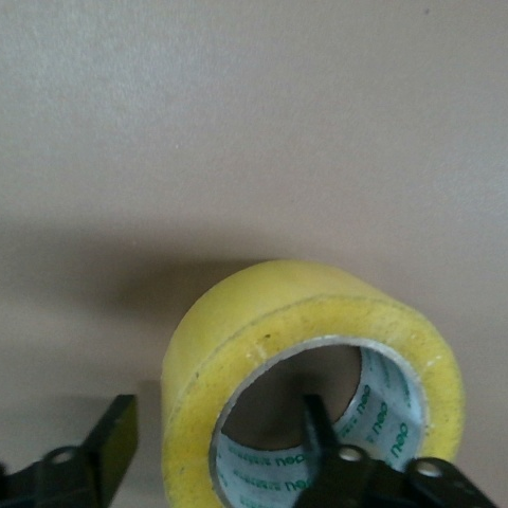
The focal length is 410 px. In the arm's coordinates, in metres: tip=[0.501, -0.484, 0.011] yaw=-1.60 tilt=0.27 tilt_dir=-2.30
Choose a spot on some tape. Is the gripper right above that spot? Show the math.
Tape: at (279, 311)
Spot straight below the gripper: (214, 397)
Gap right in the picture ≈ 0.016 m
Gap up in the picture ≈ 0.055 m
Picture right, in the arm's axes = (cos(yaw), sin(yaw)) = (cos(-1.60), sin(-1.60)) = (-0.029, -1.000)
Picture up, in the arm's axes = (-sin(yaw), cos(yaw)) = (1.000, -0.029)
Move = gap right × picture right + gap up × picture up = 0.016 × (-0.029, -1.000) + 0.055 × (1.000, -0.029) = (0.055, -0.018) m
Goal = tip + move = (0.501, -0.484) + (0.055, -0.018) = (0.556, -0.502) m
Distance to move = √(0.055² + (-0.018)²) = 0.058 m
Lined up (within 0.02 m)? 0.058 ≥ 0.02, so no
